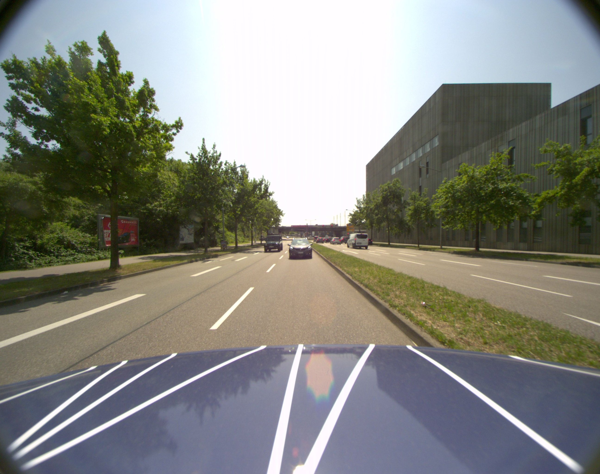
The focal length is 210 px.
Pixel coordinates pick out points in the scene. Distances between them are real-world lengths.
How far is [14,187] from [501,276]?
2423 cm

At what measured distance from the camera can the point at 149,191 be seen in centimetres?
1232

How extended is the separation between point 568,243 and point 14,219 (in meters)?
41.0

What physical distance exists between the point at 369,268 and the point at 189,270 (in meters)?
9.56

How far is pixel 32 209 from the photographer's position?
1167 centimetres

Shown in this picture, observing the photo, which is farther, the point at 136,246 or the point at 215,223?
the point at 215,223

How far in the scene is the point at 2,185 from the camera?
1103 cm

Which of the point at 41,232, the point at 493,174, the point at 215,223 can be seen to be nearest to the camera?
the point at 41,232

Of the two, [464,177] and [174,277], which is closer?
[174,277]

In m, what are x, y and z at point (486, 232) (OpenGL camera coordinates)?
(23.75, 0.85, -27.05)

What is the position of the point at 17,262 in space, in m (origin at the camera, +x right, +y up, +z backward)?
(-17.84, -1.46, -13.24)

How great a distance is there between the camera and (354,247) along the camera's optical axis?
2735 cm

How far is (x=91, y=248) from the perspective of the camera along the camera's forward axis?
1693cm

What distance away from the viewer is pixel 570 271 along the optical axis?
10461 millimetres

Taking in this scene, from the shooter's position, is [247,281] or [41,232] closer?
[247,281]

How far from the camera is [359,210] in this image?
1980 inches

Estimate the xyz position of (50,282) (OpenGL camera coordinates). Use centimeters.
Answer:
(-995, -172, -837)

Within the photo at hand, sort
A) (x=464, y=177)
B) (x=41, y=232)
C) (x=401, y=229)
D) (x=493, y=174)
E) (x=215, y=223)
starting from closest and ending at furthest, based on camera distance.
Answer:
(x=41, y=232)
(x=493, y=174)
(x=464, y=177)
(x=401, y=229)
(x=215, y=223)

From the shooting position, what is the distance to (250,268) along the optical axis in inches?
460

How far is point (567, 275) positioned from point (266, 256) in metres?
17.9

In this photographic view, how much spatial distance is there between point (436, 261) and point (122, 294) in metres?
16.9

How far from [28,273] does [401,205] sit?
42.4 meters

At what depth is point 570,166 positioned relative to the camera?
11754 millimetres
